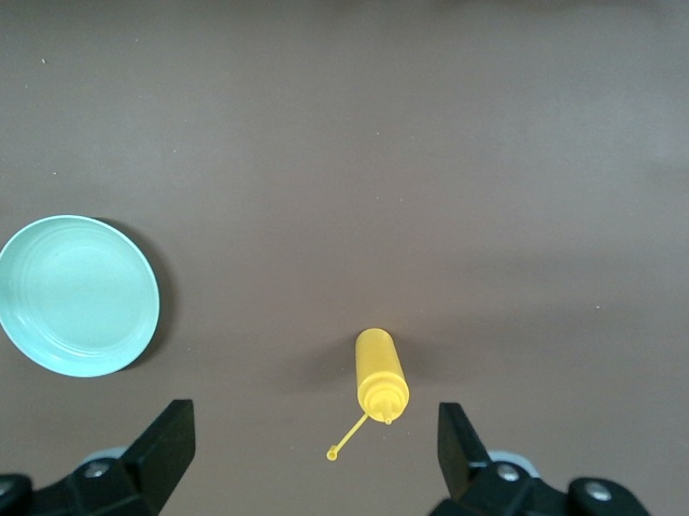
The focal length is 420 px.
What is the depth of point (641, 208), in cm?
49.0
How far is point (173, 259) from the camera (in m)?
0.507
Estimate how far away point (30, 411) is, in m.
0.542
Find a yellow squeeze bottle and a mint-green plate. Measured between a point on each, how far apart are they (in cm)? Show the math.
Yellow squeeze bottle: pixel (381, 386), depth ≈ 38.0 cm
Mint-green plate: pixel (80, 300), depth ≈ 51.0 cm
Offset across the image ≈ 36.7 cm
Depth offset = 51.0 − 38.0 = 13.0 cm
Straight-line distance = √(offset across the image² + depth offset²) = √(36.7² + 13.0²) = 38.9 cm
